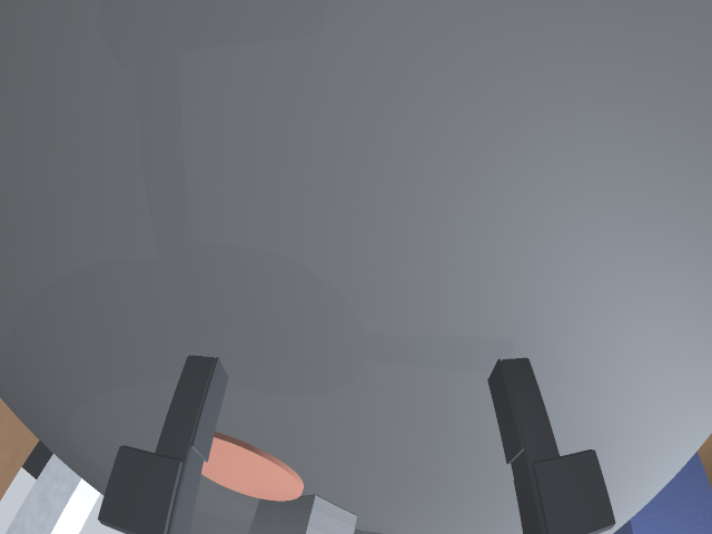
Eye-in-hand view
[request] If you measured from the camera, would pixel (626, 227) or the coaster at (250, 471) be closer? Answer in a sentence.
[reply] Of pixel (626, 227) and the coaster at (250, 471), the shallower in depth is pixel (626, 227).
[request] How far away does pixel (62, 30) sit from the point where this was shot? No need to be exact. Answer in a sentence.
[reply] Along the camera's viewing axis, pixel (62, 30) is 0.07 m out.
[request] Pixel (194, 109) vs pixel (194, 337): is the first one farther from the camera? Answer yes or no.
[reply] no
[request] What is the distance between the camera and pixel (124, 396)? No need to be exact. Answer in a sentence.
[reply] The range from the camera to pixel (124, 396) is 0.19 m.
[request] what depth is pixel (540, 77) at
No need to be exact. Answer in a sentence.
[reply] Along the camera's viewing axis, pixel (540, 77) is 0.07 m out.
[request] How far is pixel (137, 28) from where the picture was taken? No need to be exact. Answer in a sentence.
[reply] Pixel (137, 28) appears at a camera distance of 0.07 m.
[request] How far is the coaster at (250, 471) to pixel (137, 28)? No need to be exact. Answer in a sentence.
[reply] The distance from the coaster at (250, 471) to pixel (137, 28) is 0.24 m.
